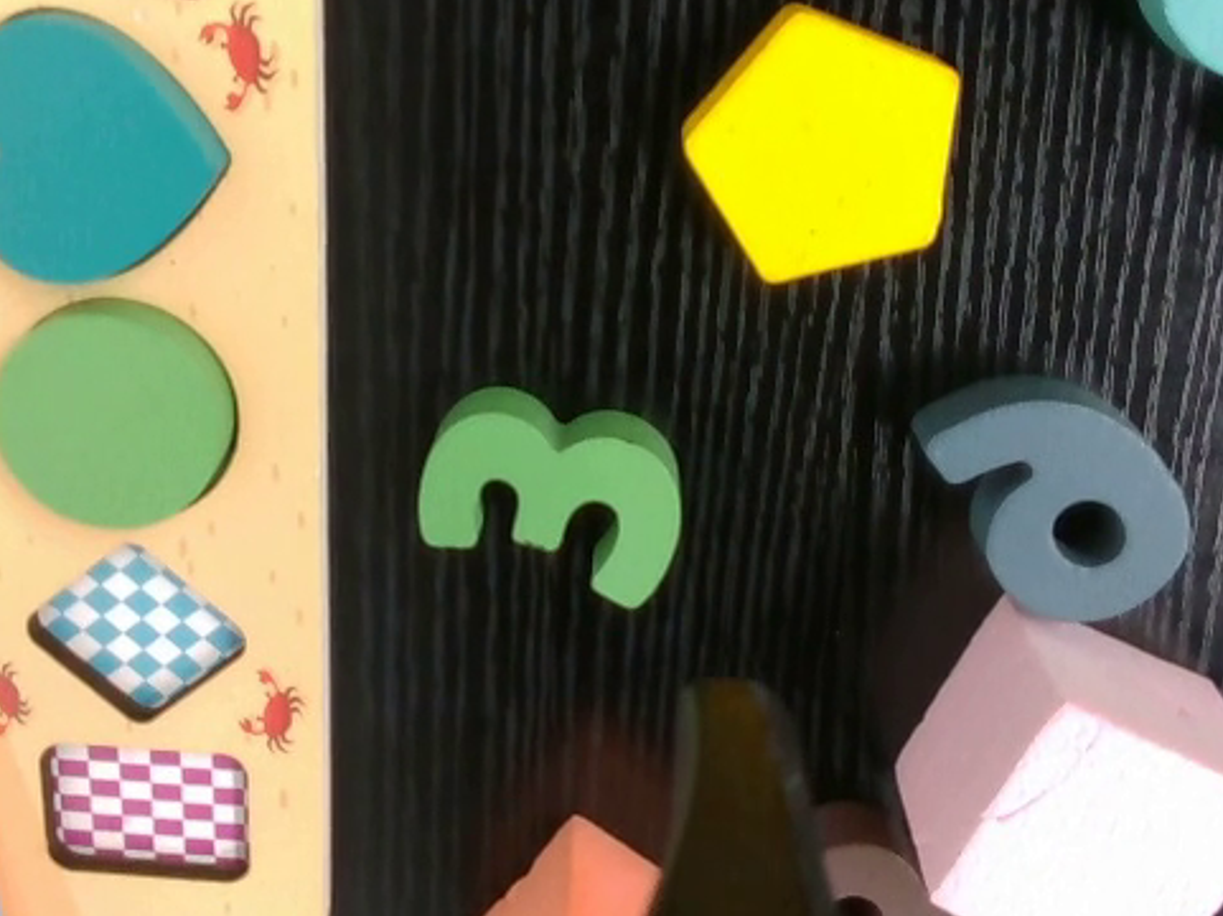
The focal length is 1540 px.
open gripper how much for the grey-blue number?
About 0.026 meters across.
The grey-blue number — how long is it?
0.036 meters end to end.
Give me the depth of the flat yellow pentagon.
0.198 meters, roughly.
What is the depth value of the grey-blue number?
It's roughly 0.211 meters from the lens.
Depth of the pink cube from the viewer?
It's roughly 0.201 meters from the lens.
